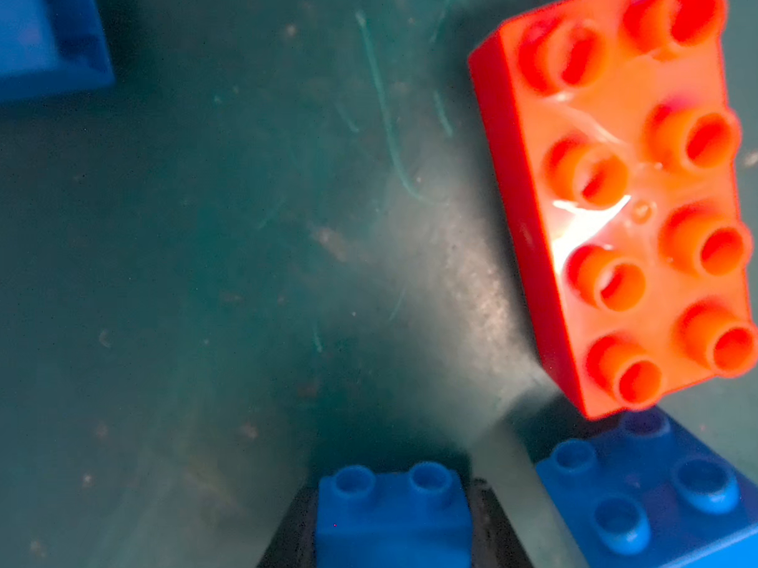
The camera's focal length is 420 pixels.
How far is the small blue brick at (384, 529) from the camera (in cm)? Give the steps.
Real size: about 2.9 cm
Edges: (315, 529), (471, 529)
Size in the image = 471 - 315 = 156 px
Depth = focal length * real size / size in the image = 420 * 2.9 / 156 = 7.8 cm
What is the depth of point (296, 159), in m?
0.082
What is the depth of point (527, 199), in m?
0.072
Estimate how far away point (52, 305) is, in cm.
8.6
